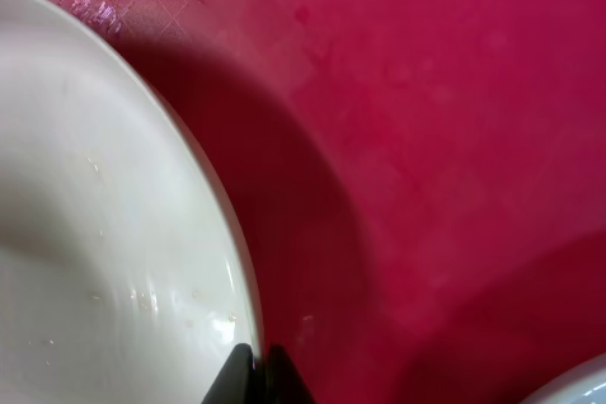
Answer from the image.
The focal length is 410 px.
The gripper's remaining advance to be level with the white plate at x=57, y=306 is three centimetres.
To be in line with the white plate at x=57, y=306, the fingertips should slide six centimetres left.
